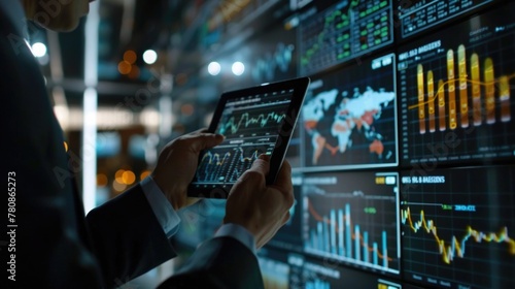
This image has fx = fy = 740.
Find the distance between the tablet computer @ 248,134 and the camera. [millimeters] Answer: Maybe 1077 mm.
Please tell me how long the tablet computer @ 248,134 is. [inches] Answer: About 9.1 in.
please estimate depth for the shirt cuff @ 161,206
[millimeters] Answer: That's 1045 mm.
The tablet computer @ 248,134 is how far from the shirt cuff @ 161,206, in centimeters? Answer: Roughly 16.4 cm in a straight line.
